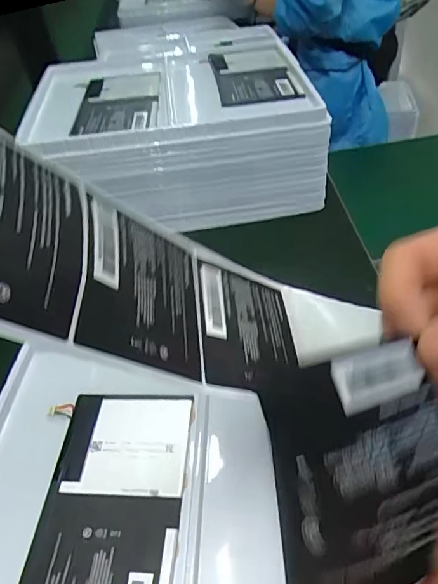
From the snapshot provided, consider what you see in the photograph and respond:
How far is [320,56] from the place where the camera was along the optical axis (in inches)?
41.08

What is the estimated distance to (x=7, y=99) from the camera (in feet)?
2.198

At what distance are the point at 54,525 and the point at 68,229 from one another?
0.208m

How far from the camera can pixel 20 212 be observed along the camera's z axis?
0.577 feet

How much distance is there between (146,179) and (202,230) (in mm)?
89

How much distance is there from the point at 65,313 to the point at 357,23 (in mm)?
1073

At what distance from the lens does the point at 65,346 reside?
0.180m

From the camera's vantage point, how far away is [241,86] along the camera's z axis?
21.22 inches

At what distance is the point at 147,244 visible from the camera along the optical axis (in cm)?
23.9

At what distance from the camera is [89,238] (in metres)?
0.203

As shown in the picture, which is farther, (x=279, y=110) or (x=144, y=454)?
(x=279, y=110)

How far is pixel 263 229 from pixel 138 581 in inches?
15.17

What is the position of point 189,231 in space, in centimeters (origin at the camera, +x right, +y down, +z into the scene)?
(-3.4, -7.0, 54.3)

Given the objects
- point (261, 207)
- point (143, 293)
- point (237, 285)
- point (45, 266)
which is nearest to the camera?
point (45, 266)

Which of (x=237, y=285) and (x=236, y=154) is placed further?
(x=236, y=154)

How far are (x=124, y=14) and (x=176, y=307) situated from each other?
1259 mm

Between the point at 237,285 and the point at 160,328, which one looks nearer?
the point at 160,328

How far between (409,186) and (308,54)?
40.1 centimetres

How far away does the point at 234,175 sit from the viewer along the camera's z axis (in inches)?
19.94

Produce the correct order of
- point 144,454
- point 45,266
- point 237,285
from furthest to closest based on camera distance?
point 144,454
point 237,285
point 45,266

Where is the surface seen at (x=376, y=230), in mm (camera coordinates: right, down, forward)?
(409, -161, 1221)

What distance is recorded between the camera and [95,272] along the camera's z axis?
19.8 centimetres

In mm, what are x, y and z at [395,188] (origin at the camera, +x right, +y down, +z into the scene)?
(436, -256, 1156)
